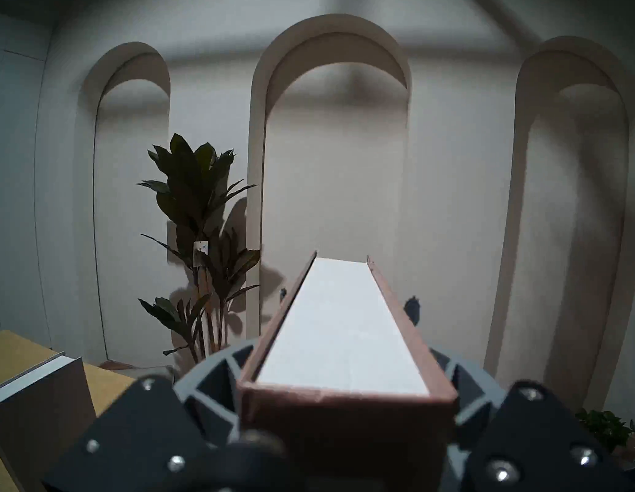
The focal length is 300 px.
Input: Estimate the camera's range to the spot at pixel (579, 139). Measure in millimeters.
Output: 1336 mm or so.
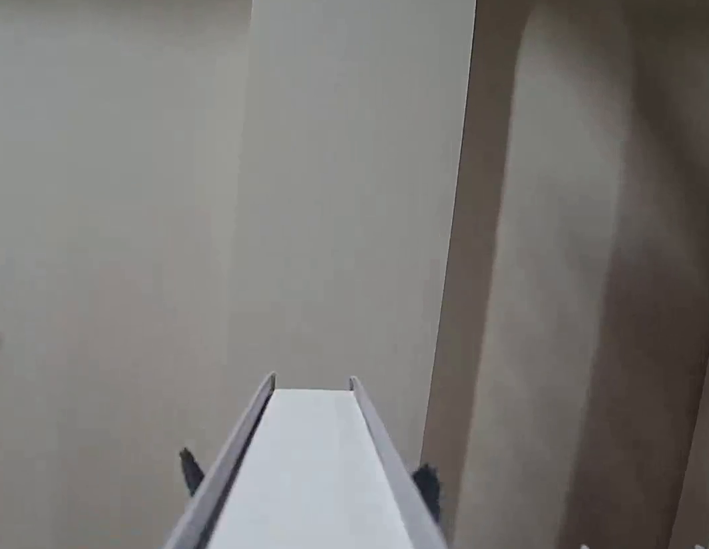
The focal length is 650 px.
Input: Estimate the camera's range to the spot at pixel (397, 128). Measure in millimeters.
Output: 1485 mm or so.
